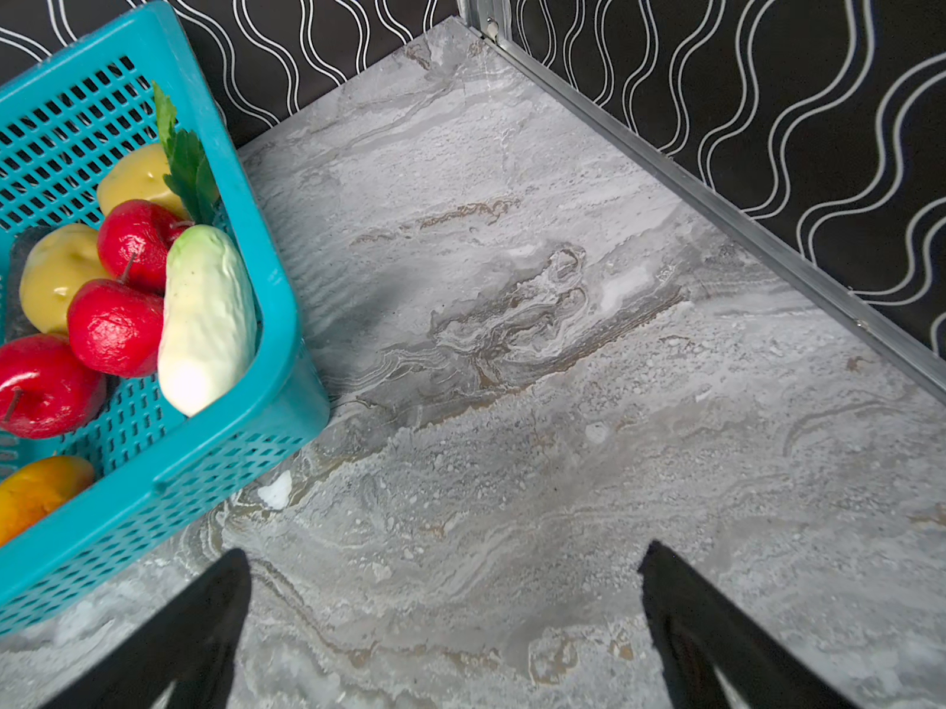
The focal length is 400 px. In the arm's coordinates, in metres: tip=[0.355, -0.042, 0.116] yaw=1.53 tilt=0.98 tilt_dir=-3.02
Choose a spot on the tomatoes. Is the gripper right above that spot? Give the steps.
Tomatoes: pixel (115, 325)
Going straight down, the gripper lands at: (498, 570)
Error right in the picture ≈ -0.211 m
Error up in the picture ≈ 0.122 m
Picture right, in the arm's axes = (cos(yaw), sin(yaw)) = (cos(1.53), sin(1.53)) = (0.041, 0.999)
Picture up, in the arm's axes = (-sin(yaw), cos(yaw)) = (-0.999, 0.041)
Move = error right × picture right + error up × picture up = -0.211 × (0.041, 0.999) + 0.122 × (-0.999, 0.041) = (-0.131, -0.206) m
New position = tip + move = (0.355, -0.042) + (-0.131, -0.206) = (0.224, -0.248) m
Length of the move = √((-0.131)² + (-0.206)²) = 0.244 m
Lined up (within 0.02 m)? 0.244 ≥ 0.02, so no
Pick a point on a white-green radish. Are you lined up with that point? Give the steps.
White-green radish: pixel (204, 314)
Going straight down, the gripper lands at: (498, 570)
Error right in the picture ≈ -0.155 m
Error up in the picture ≈ 0.125 m
Picture right, in the arm's axes = (cos(yaw), sin(yaw)) = (cos(1.53), sin(1.53)) = (0.041, 0.999)
Picture up, in the arm's axes = (-sin(yaw), cos(yaw)) = (-0.999, 0.041)
Move = error right × picture right + error up × picture up = -0.155 × (0.041, 0.999) + 0.125 × (-0.999, 0.041) = (-0.131, -0.150) m
New position = tip + move = (0.355, -0.042) + (-0.131, -0.150) = (0.224, -0.192) m
Length of the move = √((-0.131)² + (-0.150)²) = 0.199 m
Lined up (within 0.02 m)? 0.199 ≥ 0.02, so no
